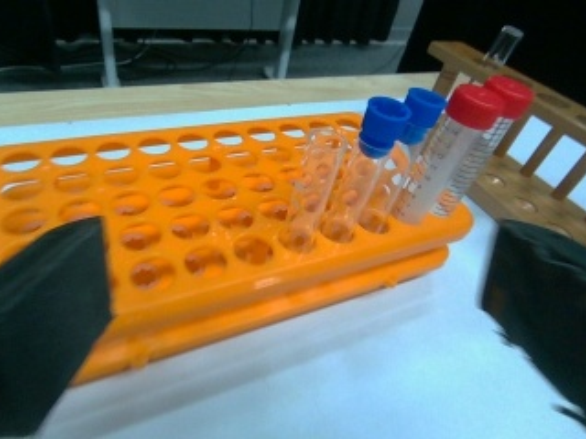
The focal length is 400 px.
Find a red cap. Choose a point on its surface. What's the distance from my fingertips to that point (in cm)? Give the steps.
Where the fingertips would meet: pixel (292, 246), depth ~ 11.4 cm
Red cap: pixel (513, 90), depth ~ 17.0 cm
Ahead = object depth - fingertip depth = 17.0 - 11.4 = 5.6 cm
Right of the fingertips ~ 10.0 cm
Down from the fingertips ~ -6.3 cm
Straight-line distance = sqrt(ahead**2 + right**2 + down**2) = sqrt(5.6**2 + 10.0**2 + (-6.3)**2) = 13.1 cm
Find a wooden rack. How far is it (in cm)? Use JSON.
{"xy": [510, 192], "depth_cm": 30.5}
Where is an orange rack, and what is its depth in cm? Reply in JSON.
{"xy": [185, 187], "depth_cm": 20.4}
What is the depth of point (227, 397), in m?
0.18
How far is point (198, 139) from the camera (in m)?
0.24
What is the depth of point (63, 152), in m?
0.21
